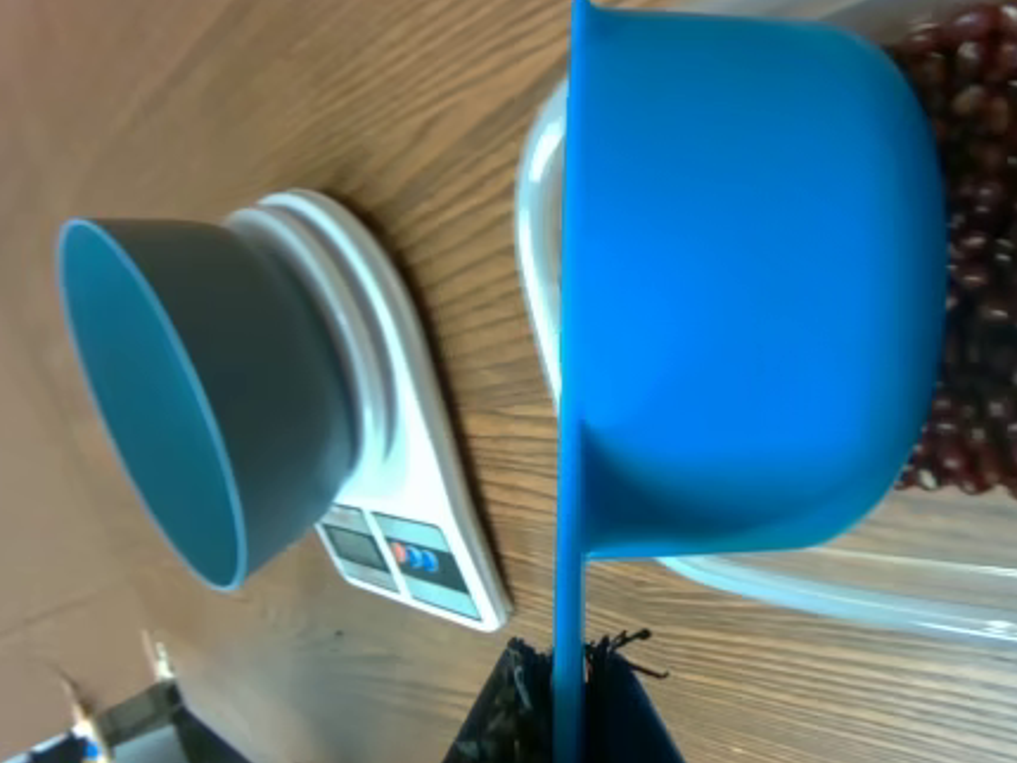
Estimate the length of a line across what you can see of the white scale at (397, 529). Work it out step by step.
Physical size ≈ 21.9 cm
Edges: (293, 190), (428, 613)
Size in pixels = √((428 - 293)² + (613 - 190)²) = 444 px
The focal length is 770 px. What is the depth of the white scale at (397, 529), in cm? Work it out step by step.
Depth = focal length × physical size / size in pixels = 770 × 21.9 / 444 = 38.0 cm
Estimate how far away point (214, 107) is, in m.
0.419
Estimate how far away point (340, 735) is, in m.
0.621
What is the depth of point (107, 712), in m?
1.043
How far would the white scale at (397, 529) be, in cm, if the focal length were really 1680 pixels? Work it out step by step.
Depth = focal length × physical size / size in pixels = 1680 × 21.9 / 444 = 82.9 cm
